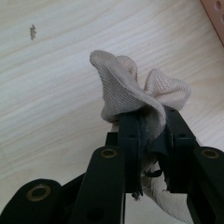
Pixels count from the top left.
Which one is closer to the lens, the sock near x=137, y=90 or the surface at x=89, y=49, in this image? The sock near x=137, y=90
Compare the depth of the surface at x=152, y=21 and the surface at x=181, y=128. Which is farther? The surface at x=152, y=21
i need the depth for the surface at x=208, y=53 Roughly 8.6 inches
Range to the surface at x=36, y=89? Roughly 8.3 inches
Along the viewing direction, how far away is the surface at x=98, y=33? Roughly 8.5 inches
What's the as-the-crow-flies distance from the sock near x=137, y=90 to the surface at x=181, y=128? Roughly 1.0 inches
